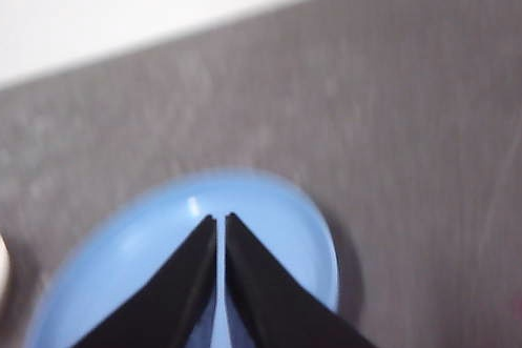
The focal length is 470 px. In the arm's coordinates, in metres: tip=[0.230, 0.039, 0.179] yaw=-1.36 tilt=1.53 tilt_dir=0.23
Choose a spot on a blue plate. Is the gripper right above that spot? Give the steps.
Blue plate: pixel (127, 249)
Spot straight below the gripper: below the picture
Error right in the picture ~ -0.126 m
Error up in the picture ~ 0.185 m
Picture right, in the arm's axes = (cos(yaw), sin(yaw)) = (cos(-1.36), sin(-1.36)) = (0.209, -0.978)
Picture up, in the arm's axes = (-sin(yaw), cos(yaw)) = (0.978, 0.209)
Move = error right * picture right + error up * picture up = -0.126 * (0.209, -0.978) + 0.185 * (0.978, 0.209) = (0.155, 0.162) m
Target = tip + move = (0.230, 0.039) + (0.155, 0.162) = (0.385, 0.201) m
Distance to move = sqrt(0.155**2 + 0.162**2) = 0.224 m
Lined up (within 0.02 m)? 0.224 >= 0.02, so no
